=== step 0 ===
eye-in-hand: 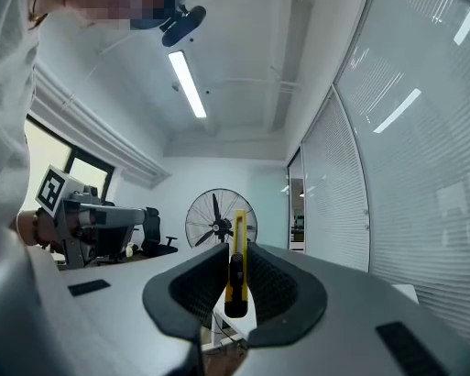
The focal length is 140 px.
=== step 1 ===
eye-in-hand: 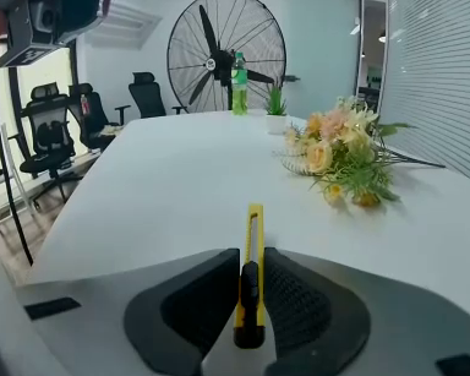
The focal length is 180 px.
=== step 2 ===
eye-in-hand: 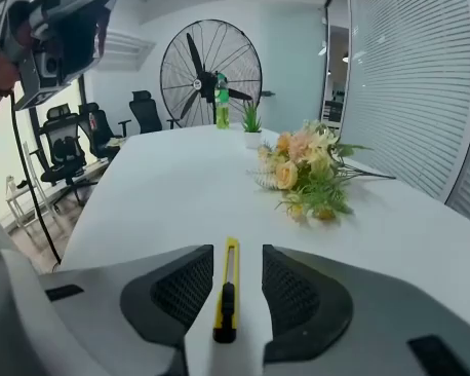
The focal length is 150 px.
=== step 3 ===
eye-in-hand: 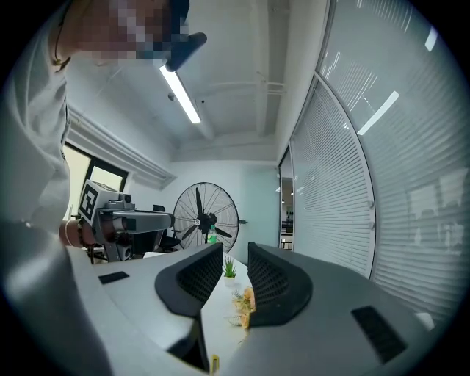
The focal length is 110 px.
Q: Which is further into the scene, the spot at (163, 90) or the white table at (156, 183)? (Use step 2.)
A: I think the spot at (163, 90).
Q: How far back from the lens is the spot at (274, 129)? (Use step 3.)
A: It's roughly 2.87m from the lens.
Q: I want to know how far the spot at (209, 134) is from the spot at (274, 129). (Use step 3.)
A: 1.86m
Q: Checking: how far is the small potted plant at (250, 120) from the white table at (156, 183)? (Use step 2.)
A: Best guess: 0.29m.
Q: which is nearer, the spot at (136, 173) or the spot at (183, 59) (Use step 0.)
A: Closer: the spot at (183, 59)
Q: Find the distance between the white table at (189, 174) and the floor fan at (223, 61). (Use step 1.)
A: I get 0.90m.
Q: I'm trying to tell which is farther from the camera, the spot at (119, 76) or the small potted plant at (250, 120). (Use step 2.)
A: The spot at (119, 76), by depth.
